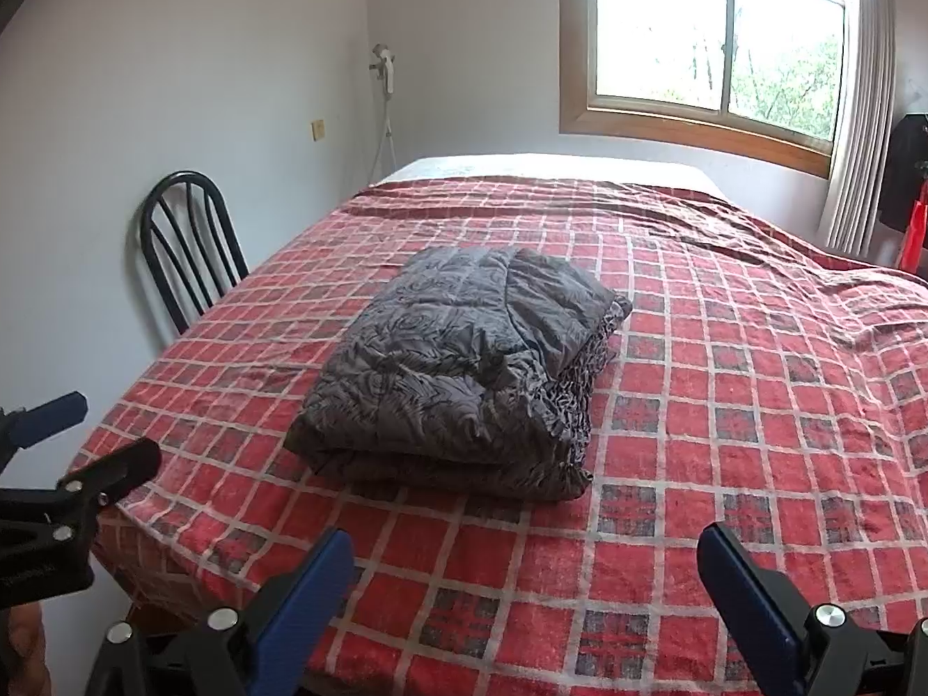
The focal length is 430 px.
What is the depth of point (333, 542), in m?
0.097
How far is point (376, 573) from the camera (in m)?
0.263
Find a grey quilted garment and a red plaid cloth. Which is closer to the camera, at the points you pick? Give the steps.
Grey quilted garment: at (461, 381), depth ~ 27.2 cm
Red plaid cloth: at (789, 393), depth ~ 38.3 cm
Comparison: 27.2 < 38.3
Closer: grey quilted garment
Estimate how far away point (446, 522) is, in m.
0.292
